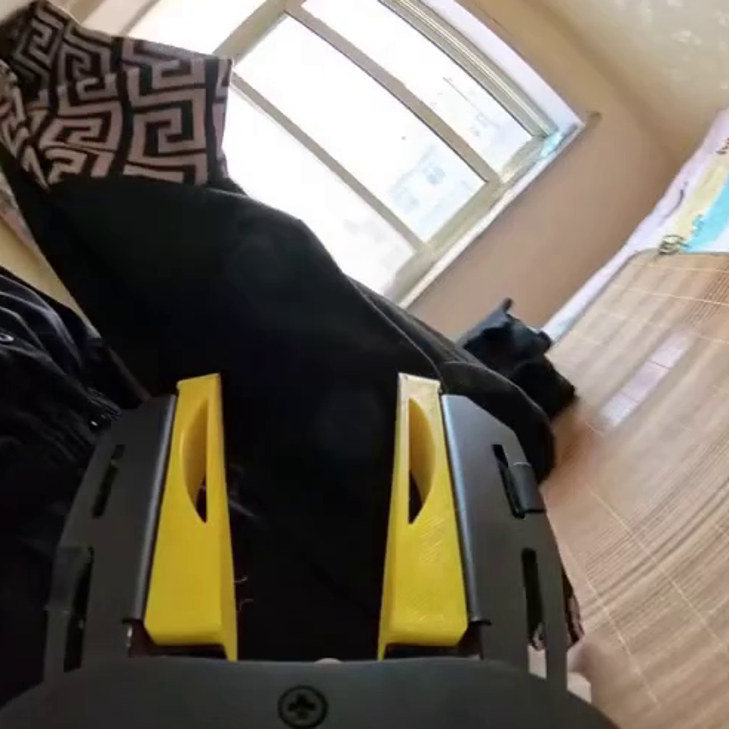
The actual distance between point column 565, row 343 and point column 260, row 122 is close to 1.5 meters.
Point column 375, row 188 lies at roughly 1.7 meters from the camera.
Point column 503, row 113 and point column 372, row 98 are 0.6 meters apart.
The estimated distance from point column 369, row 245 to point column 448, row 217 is 0.4 meters.
